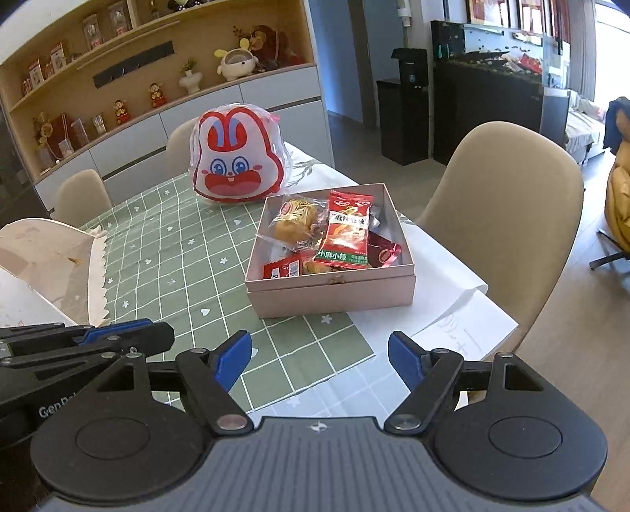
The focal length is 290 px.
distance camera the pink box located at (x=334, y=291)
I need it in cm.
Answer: approximately 33.8 centimetres
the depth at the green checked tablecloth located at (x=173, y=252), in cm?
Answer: approximately 51.6 centimetres
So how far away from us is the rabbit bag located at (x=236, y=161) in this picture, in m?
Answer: approximately 0.533 metres
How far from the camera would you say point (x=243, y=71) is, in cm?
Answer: approximately 123.6 centimetres
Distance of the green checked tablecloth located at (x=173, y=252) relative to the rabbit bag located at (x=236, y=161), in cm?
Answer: approximately 21.4 centimetres
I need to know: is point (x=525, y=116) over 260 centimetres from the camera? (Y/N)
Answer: N
